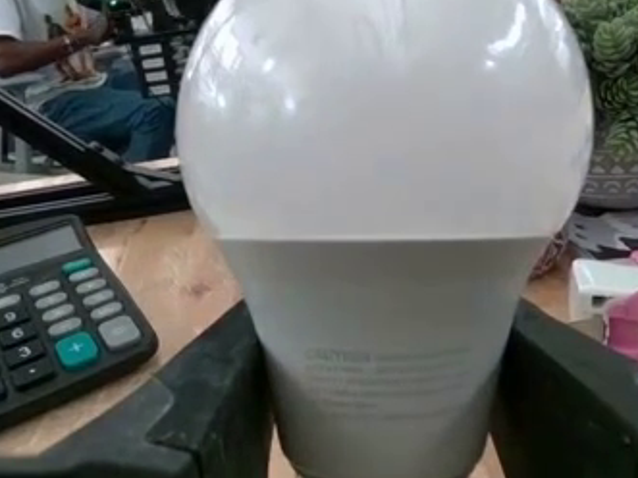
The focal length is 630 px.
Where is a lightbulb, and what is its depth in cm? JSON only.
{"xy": [386, 130], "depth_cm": 7.0}
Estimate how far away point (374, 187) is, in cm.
7.1
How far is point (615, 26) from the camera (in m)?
0.316
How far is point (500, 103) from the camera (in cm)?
7.1
